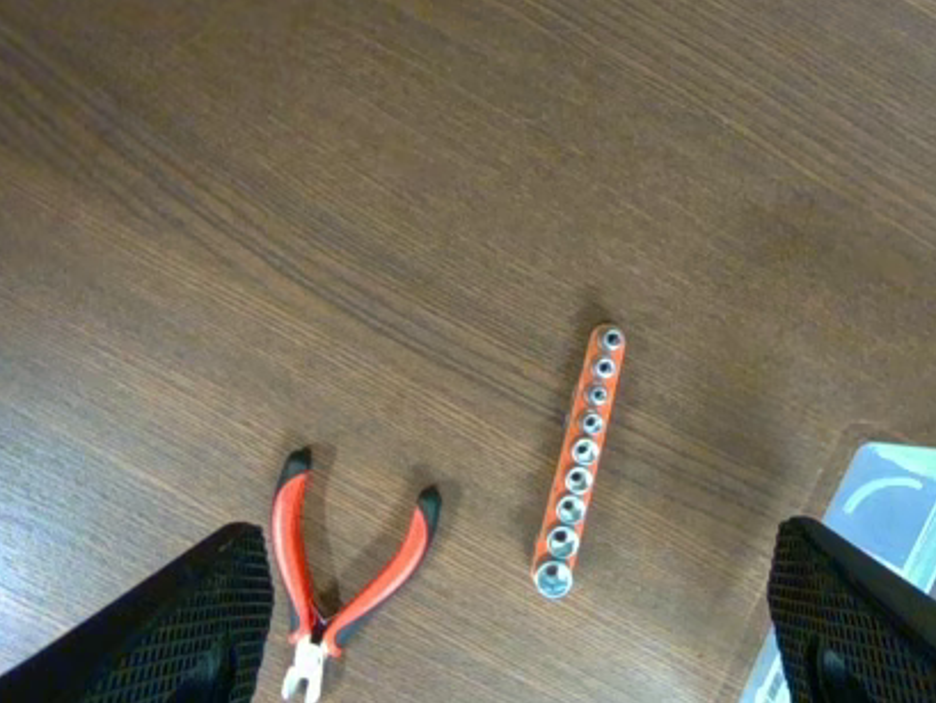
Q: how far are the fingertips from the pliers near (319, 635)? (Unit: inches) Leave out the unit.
10.6
